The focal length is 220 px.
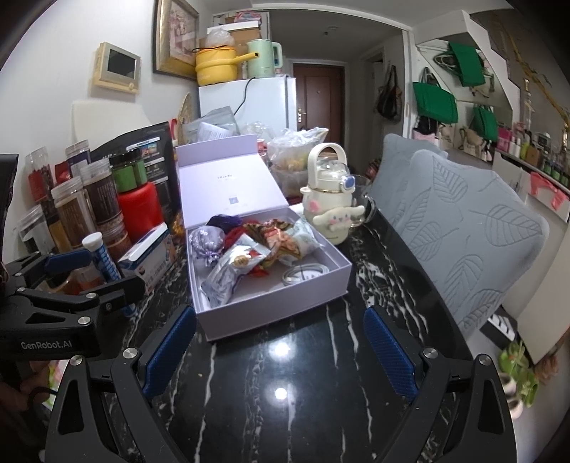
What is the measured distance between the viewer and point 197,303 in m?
0.262

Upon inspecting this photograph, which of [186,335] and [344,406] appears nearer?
[186,335]

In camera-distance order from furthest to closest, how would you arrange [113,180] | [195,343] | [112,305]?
[113,180] > [195,343] > [112,305]

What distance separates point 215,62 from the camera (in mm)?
767

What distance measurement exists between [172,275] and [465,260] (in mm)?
581

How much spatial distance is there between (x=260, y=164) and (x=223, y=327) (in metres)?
0.419

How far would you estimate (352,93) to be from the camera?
113.09 inches

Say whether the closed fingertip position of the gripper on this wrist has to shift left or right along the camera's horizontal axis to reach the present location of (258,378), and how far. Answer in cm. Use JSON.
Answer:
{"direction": "left", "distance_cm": 2.7}

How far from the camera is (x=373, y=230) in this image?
1.594ft

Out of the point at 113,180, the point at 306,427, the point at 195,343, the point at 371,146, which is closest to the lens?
the point at 306,427

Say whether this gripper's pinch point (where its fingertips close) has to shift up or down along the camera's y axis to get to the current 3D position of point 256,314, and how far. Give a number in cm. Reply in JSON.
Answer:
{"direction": "down", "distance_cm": 5.5}

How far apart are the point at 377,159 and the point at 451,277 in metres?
2.373

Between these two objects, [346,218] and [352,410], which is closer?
[352,410]

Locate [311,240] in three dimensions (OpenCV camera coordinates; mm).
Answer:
(52, -5, 365)

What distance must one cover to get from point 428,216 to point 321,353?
435 mm

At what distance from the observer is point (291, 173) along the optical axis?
1.954 feet

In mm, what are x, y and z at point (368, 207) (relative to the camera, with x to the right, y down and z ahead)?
(199, -81, 467)

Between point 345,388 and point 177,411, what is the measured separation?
195mm

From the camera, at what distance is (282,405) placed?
0.626 ft

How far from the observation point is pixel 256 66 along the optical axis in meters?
0.850

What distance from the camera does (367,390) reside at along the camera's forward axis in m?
0.196

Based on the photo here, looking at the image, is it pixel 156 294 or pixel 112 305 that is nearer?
pixel 112 305

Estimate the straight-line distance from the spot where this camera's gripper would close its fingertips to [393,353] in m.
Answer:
0.071

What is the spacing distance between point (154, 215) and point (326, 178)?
0.341 metres

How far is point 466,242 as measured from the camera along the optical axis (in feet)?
1.111

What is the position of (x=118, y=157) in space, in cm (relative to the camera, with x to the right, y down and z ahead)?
(-29.5, -15.6, 29.8)

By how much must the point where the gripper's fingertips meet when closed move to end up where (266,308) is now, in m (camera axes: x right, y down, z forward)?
(-0.019, 0.048, 0.143)
